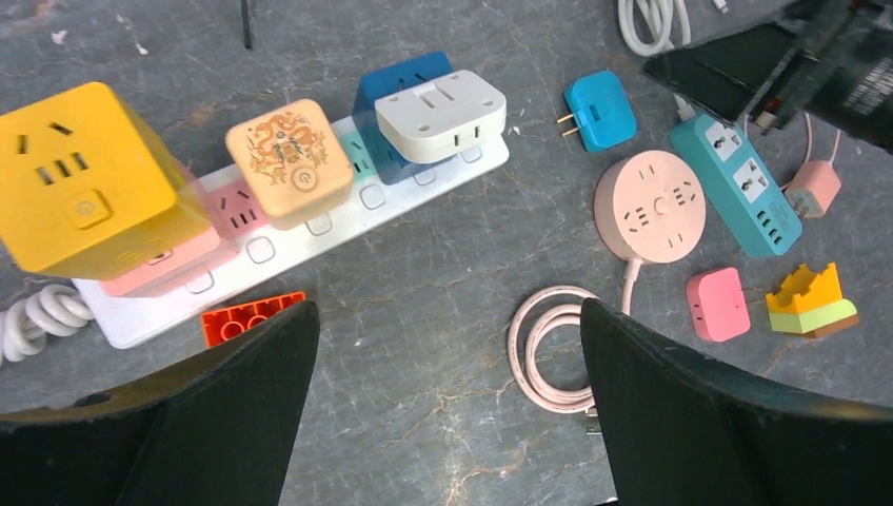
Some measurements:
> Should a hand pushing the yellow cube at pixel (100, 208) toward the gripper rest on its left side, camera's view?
Yes
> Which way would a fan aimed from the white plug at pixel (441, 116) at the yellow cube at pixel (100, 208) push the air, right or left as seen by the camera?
Left
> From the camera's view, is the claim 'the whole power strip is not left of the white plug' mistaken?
Yes
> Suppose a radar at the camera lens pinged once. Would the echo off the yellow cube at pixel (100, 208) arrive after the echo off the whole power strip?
No
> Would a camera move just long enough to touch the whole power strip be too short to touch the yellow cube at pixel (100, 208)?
No
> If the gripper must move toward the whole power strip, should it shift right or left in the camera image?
Left
